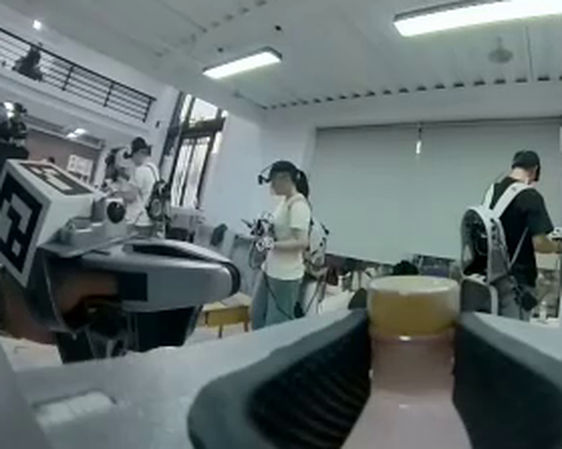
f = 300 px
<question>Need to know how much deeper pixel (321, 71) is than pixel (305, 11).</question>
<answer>It's 1.38 meters deeper.</answer>
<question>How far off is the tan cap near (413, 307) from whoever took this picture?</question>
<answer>I'd estimate 0.08 meters.</answer>
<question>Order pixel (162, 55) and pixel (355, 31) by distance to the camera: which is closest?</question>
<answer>Pixel (355, 31) is closest.</answer>
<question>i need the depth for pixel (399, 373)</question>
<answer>Approximately 0.09 meters.</answer>
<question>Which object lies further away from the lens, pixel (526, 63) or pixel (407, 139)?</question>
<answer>Pixel (407, 139), it's more distant.</answer>
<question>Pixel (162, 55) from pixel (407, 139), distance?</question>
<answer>Estimated: 3.69 meters.</answer>
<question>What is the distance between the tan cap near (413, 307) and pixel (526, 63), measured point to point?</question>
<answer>About 3.43 meters, straight-line.</answer>
